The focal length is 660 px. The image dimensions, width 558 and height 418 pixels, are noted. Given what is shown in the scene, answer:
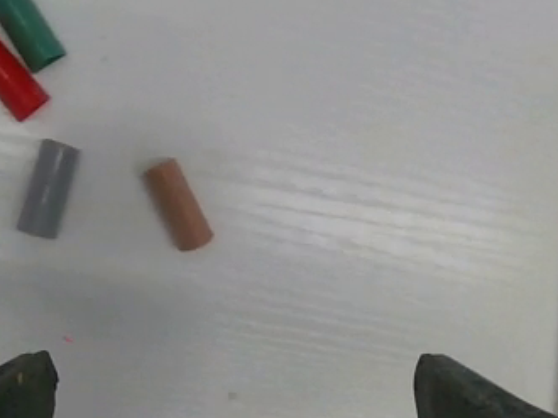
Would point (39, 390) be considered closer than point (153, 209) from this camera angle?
Yes

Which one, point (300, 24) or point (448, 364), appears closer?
point (448, 364)

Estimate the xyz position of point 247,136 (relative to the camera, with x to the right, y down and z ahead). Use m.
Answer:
(-0.011, -0.025, 0.233)

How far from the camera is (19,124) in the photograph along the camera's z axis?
0.691 feet

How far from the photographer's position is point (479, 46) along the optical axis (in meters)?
0.259

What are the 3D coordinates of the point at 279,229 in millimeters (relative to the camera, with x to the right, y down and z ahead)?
(0, 8, 238)

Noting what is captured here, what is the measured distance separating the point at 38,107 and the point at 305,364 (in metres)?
0.128

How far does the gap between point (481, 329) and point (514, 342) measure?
0.018 m

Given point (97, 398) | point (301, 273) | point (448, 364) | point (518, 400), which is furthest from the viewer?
point (301, 273)

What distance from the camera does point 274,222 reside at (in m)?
0.237

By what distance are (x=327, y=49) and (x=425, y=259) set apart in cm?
8.6

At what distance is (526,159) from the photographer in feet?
0.878

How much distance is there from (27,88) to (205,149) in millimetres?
59

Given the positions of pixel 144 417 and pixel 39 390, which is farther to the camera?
pixel 144 417

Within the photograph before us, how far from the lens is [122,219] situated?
0.726ft

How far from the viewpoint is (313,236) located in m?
0.242

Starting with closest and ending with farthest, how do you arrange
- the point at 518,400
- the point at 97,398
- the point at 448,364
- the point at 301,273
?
the point at 518,400
the point at 448,364
the point at 97,398
the point at 301,273

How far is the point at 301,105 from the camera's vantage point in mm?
239

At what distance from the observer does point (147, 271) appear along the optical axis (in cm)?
22.4

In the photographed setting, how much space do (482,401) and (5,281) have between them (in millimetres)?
160

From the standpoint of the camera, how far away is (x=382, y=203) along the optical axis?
250 millimetres

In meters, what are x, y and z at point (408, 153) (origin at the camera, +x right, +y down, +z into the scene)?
(0.048, -0.020, 0.252)

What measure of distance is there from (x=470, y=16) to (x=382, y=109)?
0.049 m
